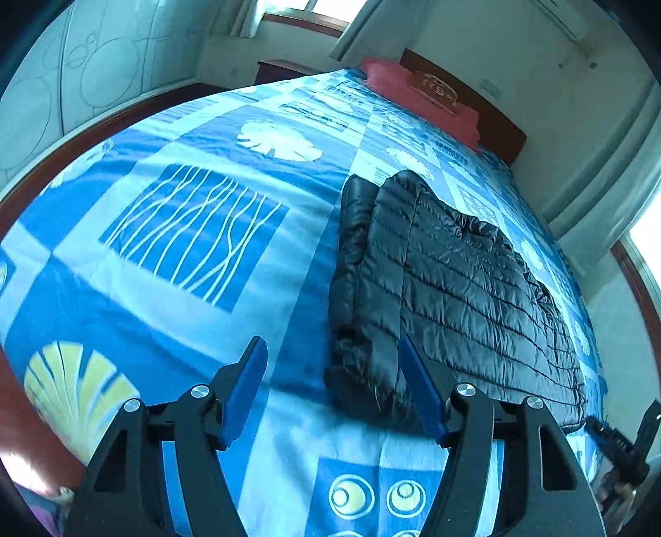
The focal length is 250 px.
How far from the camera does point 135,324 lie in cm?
13.7

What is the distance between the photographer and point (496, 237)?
1.092 feet

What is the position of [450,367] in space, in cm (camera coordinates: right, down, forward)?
(9.4, 7.3, 17.6)

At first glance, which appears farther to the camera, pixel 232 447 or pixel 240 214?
pixel 240 214

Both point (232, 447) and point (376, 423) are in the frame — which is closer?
point (232, 447)

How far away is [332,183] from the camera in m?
0.326

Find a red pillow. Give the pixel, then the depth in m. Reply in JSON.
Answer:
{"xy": [422, 102], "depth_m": 1.115}

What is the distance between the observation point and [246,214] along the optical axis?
23.5cm

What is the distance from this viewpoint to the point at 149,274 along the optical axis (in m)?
0.161

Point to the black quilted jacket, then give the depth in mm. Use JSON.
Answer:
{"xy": [463, 285], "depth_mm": 229}

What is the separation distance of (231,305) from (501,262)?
0.330 metres

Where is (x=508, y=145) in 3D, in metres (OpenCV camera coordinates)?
(1.333, -0.985, 1.370)

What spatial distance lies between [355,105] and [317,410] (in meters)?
0.861

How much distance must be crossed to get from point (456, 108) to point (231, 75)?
172.6 centimetres

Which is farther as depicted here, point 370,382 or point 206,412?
point 370,382

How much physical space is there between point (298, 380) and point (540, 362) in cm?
28.5

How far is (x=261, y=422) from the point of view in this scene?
0.137m

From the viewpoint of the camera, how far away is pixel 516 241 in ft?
1.931

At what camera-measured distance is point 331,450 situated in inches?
5.53

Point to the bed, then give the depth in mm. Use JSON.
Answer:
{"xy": [174, 314], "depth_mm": 154}
